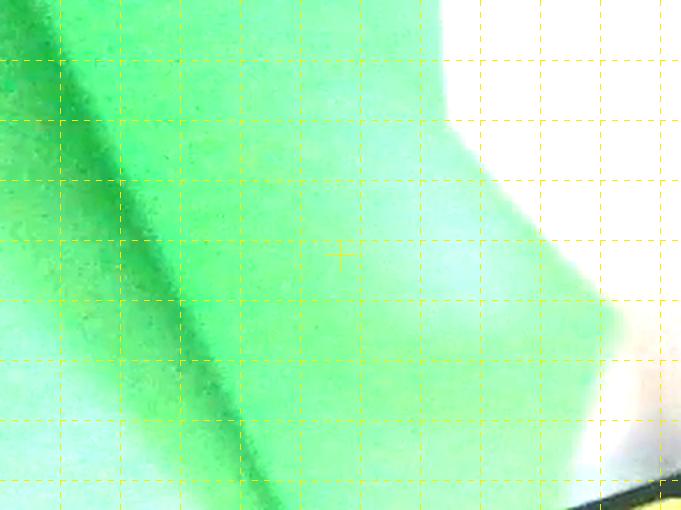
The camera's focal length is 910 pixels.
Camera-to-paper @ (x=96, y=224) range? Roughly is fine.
11 cm.
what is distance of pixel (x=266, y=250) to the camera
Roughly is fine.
11 cm.
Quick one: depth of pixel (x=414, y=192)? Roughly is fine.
11 cm.
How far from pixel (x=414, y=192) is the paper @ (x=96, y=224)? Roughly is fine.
4 cm.
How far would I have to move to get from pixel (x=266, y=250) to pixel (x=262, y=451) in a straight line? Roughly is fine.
3 cm.
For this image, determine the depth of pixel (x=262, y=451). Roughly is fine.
13 cm.
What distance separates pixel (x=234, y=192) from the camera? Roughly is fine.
11 cm.
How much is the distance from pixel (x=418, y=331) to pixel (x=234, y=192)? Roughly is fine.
3 cm.
